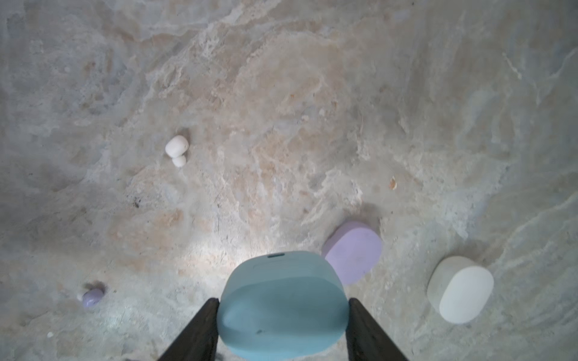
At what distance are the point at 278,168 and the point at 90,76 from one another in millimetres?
194

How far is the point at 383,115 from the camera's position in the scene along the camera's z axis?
18.3 centimetres

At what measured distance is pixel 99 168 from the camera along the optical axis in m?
0.208

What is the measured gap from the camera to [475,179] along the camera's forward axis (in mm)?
190

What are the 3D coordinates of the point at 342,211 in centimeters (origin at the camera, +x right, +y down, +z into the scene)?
(6.4, 1.6, 20.4)

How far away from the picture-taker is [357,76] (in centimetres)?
17.7

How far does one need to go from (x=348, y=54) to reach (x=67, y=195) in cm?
31.1

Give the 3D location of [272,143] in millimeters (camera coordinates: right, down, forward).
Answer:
(-6, -46, 194)

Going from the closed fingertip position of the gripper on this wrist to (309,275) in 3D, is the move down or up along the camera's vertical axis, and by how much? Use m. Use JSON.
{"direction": "up", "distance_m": 0.019}

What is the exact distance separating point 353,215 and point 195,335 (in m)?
0.172

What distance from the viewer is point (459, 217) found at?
0.651 feet

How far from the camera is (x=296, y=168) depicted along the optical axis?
19.7 cm

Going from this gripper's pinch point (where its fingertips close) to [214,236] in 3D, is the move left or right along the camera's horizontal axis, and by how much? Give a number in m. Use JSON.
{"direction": "left", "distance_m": 0.068}

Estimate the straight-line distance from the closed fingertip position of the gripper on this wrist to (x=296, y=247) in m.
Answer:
0.123

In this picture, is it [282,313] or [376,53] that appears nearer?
[282,313]

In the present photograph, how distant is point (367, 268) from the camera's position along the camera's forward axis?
189 millimetres

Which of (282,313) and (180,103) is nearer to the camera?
(282,313)

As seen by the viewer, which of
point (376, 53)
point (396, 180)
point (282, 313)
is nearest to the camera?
point (282, 313)

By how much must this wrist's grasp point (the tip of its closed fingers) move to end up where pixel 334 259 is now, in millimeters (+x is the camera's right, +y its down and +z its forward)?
(53, 6, 95)

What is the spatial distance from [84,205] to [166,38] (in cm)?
18.2

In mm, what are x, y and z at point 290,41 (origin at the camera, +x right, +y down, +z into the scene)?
(10, -124, 174)

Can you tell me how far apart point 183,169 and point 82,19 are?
147mm

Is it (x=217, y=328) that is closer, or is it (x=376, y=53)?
(x=217, y=328)

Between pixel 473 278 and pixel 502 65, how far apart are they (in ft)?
0.569

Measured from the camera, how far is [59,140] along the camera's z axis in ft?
0.670

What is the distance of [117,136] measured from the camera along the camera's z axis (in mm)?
200

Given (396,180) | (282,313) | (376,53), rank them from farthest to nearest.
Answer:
(396,180) → (376,53) → (282,313)
